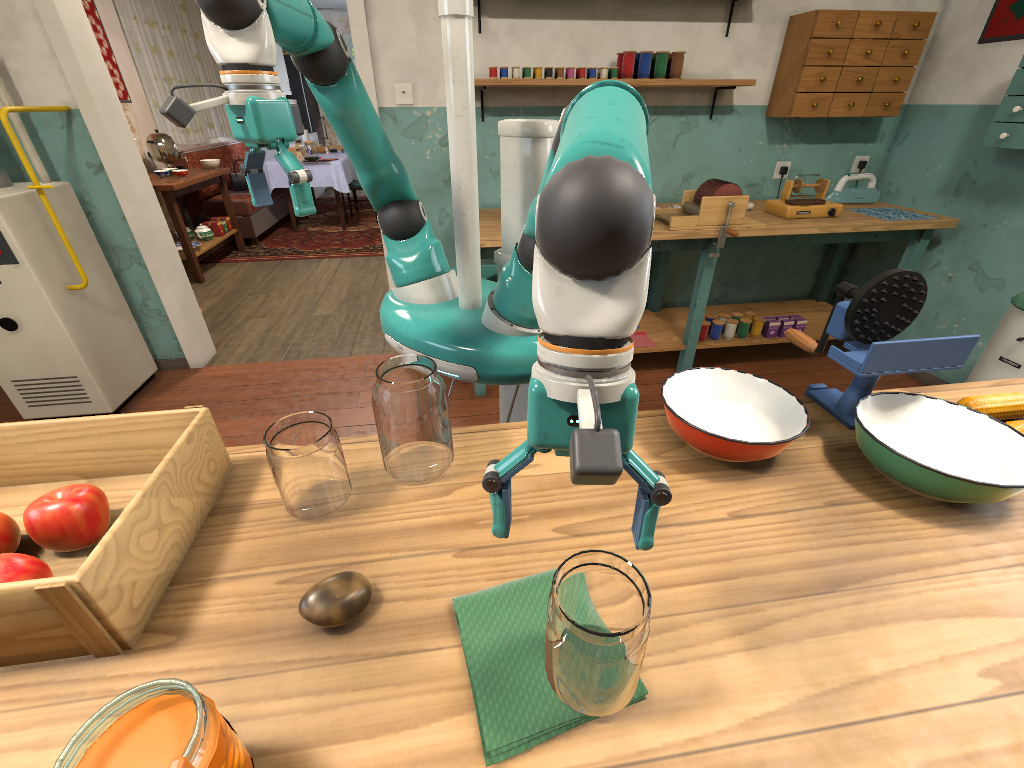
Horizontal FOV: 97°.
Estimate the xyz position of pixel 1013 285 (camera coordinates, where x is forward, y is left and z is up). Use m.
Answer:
(1.985, -2.186, 0.429)

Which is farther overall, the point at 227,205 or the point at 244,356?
the point at 227,205

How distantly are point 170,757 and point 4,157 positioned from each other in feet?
9.35

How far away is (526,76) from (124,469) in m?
2.01

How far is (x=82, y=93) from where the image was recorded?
187.7 cm

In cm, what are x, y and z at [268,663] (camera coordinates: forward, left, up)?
(44.0, 23.5, -27.0)

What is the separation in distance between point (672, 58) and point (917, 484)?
2.10 m

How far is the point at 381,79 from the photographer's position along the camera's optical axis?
2009 millimetres

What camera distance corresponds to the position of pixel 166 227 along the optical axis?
232.2 centimetres

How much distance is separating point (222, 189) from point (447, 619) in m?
5.11

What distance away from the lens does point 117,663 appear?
0.44 meters

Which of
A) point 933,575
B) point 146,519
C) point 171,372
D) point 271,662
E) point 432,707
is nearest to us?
point 432,707

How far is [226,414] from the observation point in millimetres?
2178

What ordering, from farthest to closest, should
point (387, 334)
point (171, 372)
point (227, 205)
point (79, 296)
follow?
point (227, 205)
point (171, 372)
point (79, 296)
point (387, 334)

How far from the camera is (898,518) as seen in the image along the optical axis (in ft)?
1.94

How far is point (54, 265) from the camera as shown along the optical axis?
1.88 m

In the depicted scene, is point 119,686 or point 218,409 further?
point 218,409

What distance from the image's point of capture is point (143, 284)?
230.9 cm

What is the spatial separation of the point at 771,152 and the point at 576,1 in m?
1.25

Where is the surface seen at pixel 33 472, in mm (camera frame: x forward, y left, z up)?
(626, 658, -122)

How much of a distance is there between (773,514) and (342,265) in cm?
425.7

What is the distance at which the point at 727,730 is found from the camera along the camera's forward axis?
1.284ft
